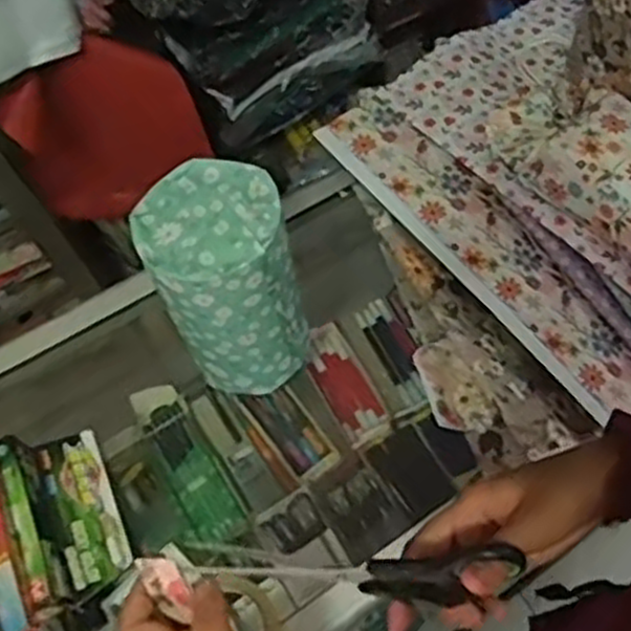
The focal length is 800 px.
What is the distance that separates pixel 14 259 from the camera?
1.633m

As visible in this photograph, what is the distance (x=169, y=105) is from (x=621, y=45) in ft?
2.622

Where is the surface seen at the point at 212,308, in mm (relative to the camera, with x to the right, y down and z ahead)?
(-72, -7, 608)

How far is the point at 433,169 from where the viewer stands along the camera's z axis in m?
0.791

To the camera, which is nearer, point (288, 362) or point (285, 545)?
point (288, 362)

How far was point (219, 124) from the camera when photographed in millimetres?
1461

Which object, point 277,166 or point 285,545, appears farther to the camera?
point 277,166

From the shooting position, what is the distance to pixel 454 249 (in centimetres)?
73.7

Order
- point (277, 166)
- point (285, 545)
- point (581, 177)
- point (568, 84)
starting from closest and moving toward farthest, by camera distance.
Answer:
point (581, 177) < point (568, 84) < point (285, 545) < point (277, 166)

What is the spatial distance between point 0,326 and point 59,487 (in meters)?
1.072

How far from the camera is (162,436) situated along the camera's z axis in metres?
0.967

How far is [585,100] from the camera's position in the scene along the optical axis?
2.525ft

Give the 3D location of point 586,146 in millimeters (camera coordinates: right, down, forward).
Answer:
(249, -156, 692)

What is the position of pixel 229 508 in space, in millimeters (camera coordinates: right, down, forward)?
(-86, 204, 917)

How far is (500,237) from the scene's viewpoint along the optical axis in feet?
2.485

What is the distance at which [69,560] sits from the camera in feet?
2.330

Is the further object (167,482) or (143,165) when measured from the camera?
(143,165)

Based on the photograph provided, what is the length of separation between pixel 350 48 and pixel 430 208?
2.799 ft

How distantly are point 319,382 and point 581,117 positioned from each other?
443mm

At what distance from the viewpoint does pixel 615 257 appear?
2.352 ft

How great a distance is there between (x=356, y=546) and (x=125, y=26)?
984 millimetres

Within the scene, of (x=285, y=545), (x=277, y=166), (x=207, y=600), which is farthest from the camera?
(x=277, y=166)

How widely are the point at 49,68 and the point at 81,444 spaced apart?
687 millimetres
